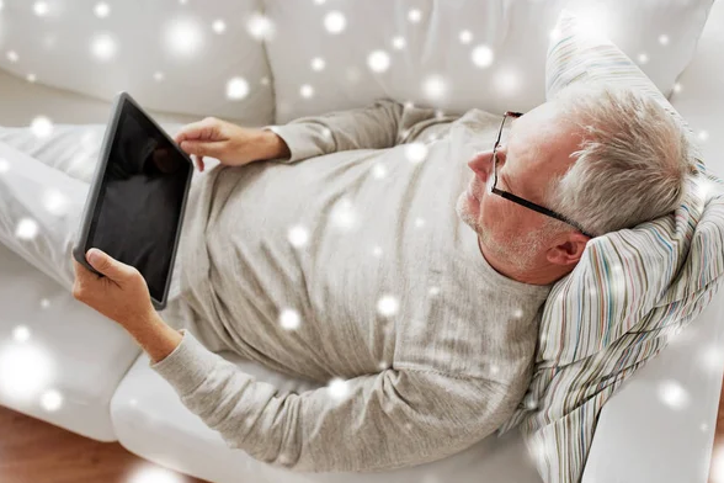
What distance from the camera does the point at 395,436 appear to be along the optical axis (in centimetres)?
95

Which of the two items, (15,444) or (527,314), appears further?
(15,444)

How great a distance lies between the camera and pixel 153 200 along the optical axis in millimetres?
1081

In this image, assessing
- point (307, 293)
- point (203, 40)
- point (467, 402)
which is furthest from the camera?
point (203, 40)

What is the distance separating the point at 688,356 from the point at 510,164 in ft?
1.17

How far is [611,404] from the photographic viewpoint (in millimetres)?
851

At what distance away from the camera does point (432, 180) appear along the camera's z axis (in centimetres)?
115

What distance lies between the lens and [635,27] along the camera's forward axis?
107 cm

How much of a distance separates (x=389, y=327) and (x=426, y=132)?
432mm

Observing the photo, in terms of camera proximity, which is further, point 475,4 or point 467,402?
point 475,4

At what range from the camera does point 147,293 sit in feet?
3.16

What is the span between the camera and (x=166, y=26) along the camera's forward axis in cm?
129

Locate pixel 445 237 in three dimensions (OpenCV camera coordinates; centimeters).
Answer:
(14, -1, 105)

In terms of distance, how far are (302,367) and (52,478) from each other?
77 centimetres

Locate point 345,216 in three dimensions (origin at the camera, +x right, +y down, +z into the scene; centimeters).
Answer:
(-3, -5, 116)

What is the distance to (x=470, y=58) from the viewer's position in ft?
3.90

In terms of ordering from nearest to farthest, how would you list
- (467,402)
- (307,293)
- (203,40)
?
(467,402)
(307,293)
(203,40)

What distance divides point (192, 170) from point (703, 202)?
0.87 metres

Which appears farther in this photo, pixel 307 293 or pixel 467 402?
pixel 307 293

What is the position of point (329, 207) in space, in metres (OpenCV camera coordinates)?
(-0.06, -0.06, 1.17)

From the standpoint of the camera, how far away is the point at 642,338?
860 millimetres

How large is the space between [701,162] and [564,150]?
0.87 feet

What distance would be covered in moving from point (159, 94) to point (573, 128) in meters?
0.94
